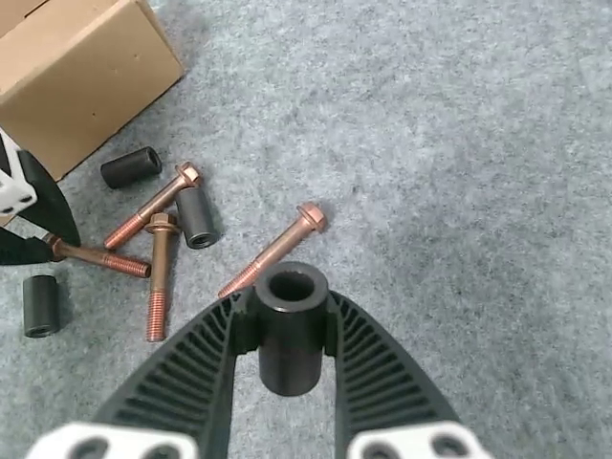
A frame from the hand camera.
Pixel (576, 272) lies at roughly 21 cm from the camera.
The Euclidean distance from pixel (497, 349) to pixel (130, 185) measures 25 cm.
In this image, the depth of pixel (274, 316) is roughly 11 cm.
